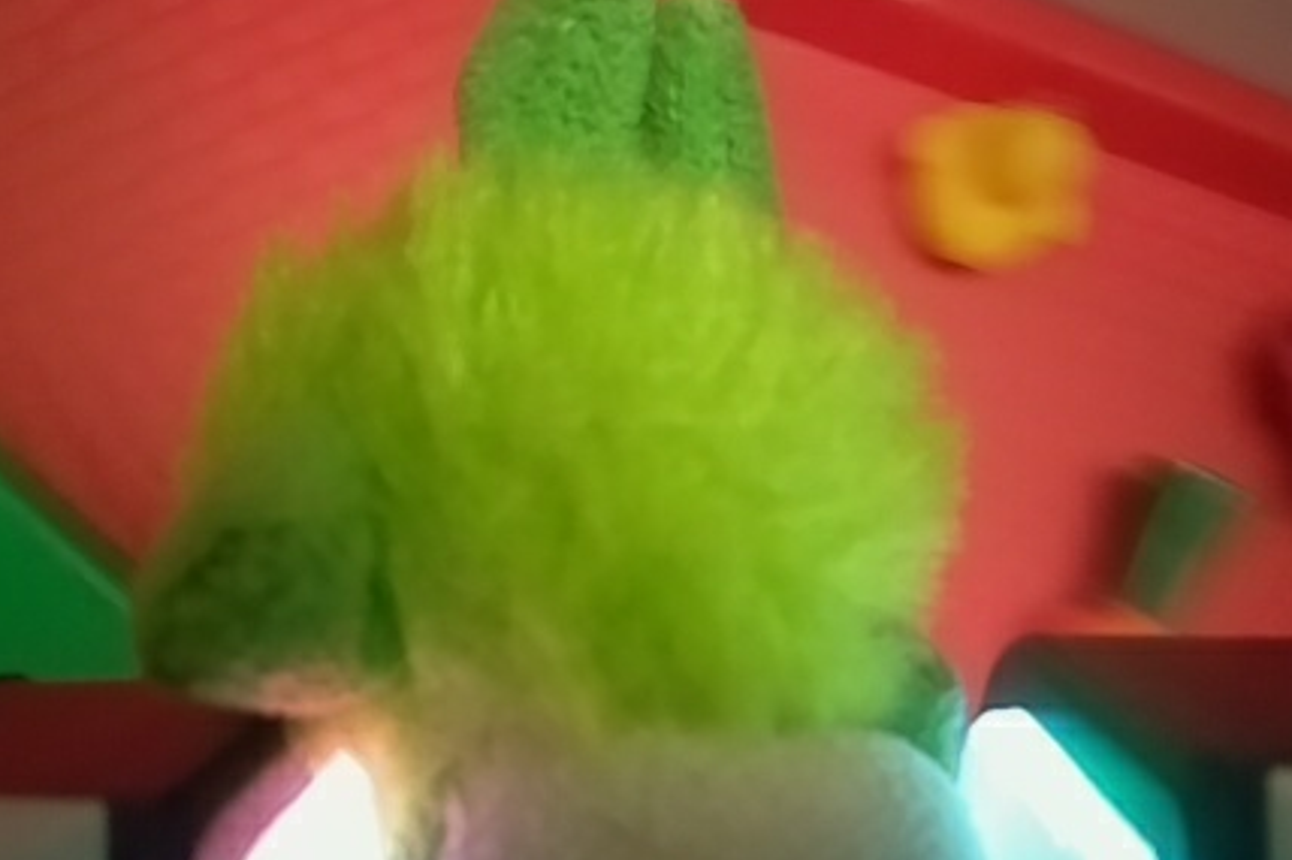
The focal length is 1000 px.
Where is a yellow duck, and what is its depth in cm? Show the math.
Position in the image: (1000, 176)
Opposite edges: (1000, 107), (1000, 267)
Size in the image = 267 - 107 = 160 px
True size ≈ 3.2 cm
Distance = focal length × true size / size in the image = 1000 × 3.2 / 160 = 20.0 cm
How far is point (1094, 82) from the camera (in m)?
0.211
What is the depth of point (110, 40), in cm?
17.7
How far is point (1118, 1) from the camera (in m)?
0.207
